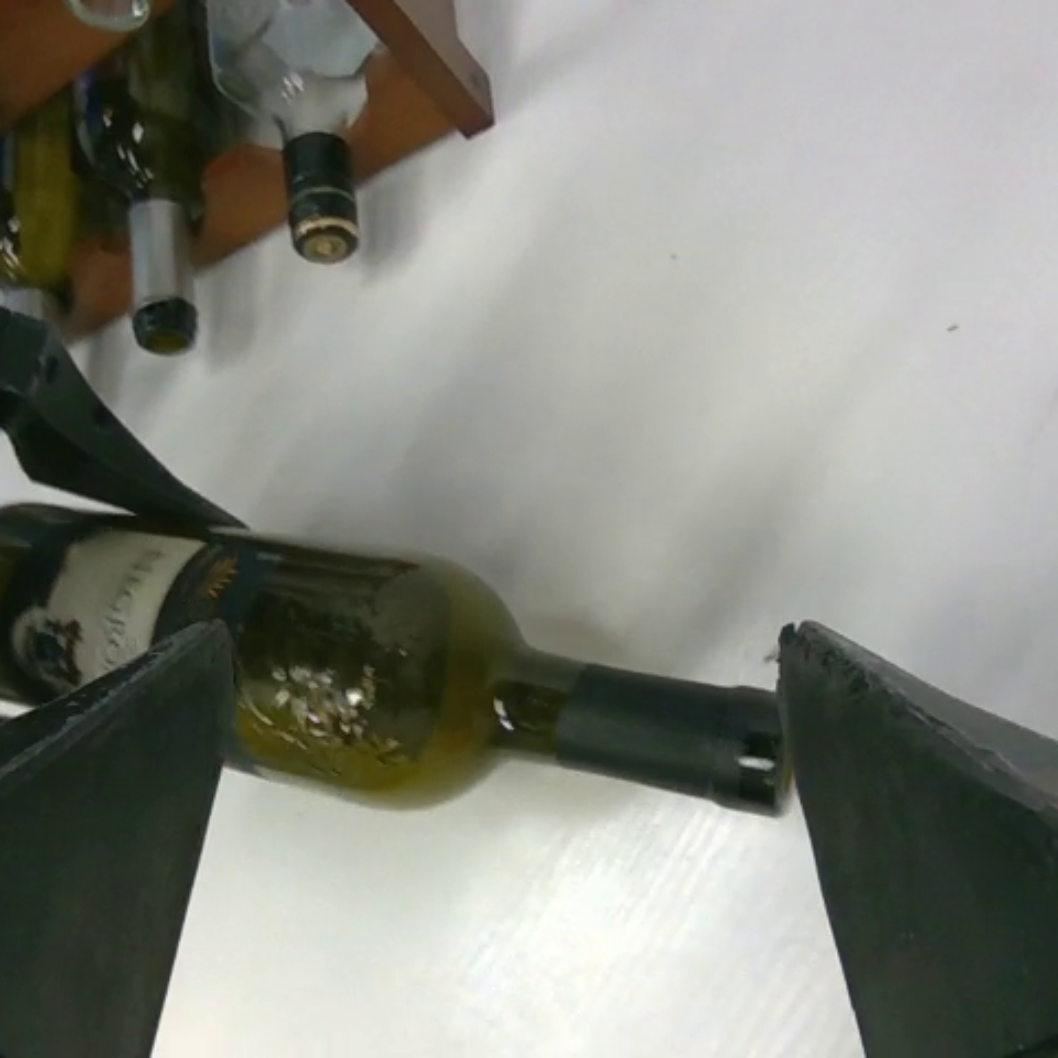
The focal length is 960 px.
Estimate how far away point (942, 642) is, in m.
0.260
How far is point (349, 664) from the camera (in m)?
0.248
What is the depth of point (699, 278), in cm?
33.5
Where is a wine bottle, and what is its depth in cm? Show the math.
Position in the image: (397, 684)
Edges: (350, 794), (383, 556)
Size in the image = sqrt((383 - 350)^2 + (794 - 556)^2) = 240 px
True size: about 6.5 cm
Depth = focal length * true size / size in the image = 960 * 6.5 / 240 = 26.0 cm
